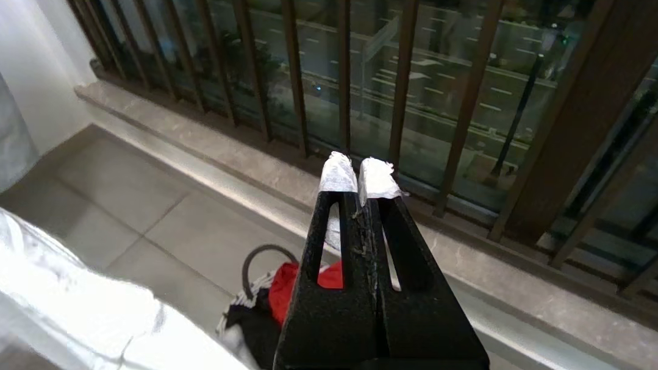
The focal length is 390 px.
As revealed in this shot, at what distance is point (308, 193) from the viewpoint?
1.057 metres

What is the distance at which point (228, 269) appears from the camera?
1.229m

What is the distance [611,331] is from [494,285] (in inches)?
8.61

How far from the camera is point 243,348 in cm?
74.5

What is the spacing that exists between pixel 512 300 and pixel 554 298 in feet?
0.262

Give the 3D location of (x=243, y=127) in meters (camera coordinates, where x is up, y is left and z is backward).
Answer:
(0.176, 0.261, -1.195)

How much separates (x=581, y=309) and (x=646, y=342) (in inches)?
4.37

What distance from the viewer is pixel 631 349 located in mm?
737

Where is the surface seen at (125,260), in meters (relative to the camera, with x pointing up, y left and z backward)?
(-0.245, 0.661, -1.267)

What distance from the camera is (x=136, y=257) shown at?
1.272m

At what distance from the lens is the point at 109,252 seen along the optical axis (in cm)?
129.3

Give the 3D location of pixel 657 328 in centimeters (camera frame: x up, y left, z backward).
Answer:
(-27.3, -62.3, -75.2)

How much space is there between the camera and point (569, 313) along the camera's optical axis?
787 millimetres

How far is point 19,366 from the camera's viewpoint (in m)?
1.042

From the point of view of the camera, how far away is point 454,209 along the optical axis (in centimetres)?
91.1
